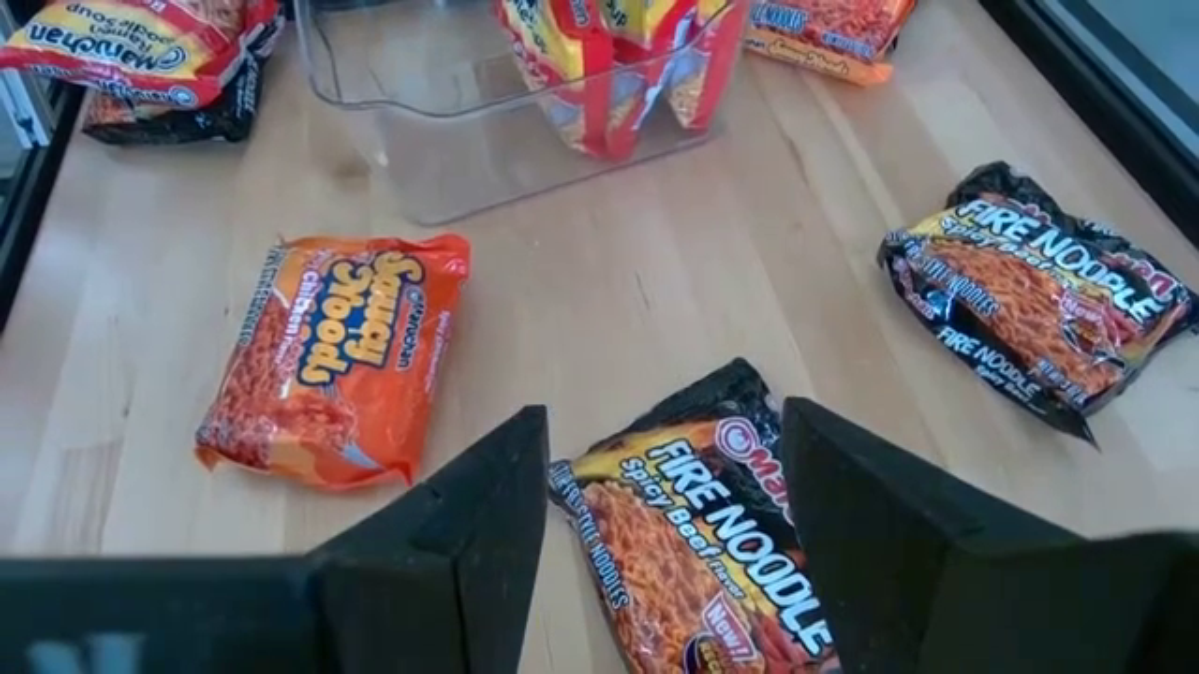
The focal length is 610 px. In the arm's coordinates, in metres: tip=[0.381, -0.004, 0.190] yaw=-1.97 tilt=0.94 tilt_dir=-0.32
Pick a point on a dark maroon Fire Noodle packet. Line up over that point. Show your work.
Dark maroon Fire Noodle packet: pixel (703, 551)
Going straight down, the gripper lands at: (660, 599)
Offset right in the image ≈ 0.018 m
Offset up in the image ≈ 0.019 m
Image right, in the arm's axes = (cos(yaw), sin(yaw)) = (cos(-1.97), sin(-1.97)) = (-0.389, -0.921)
Image up, in the arm's axes = (-sin(yaw), cos(yaw)) = (0.921, -0.389)
Move = offset right × image right + offset up × image up = 0.018 × (-0.389, -0.921) + 0.019 × (0.921, -0.389) = (0.010, -0.024) m
Target = tip + move = (0.381, -0.004) + (0.010, -0.024) = (0.391, -0.028) m
Distance to move = √(0.010² + (-0.024)²) = 0.026 m
Lined up before moving (within 0.02 m)? 0.026 ≥ 0.02, so no
